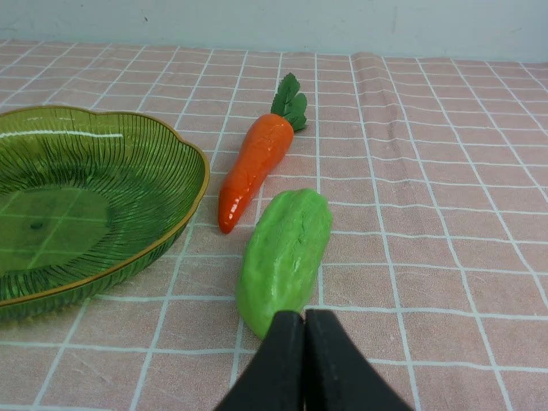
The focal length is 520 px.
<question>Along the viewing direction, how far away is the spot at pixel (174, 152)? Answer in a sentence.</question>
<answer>It's about 40.7 cm away.</answer>
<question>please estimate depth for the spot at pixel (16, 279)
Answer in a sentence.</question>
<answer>The depth is 33.3 cm.</answer>
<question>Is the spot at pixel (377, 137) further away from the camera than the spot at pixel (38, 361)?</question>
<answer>Yes</answer>
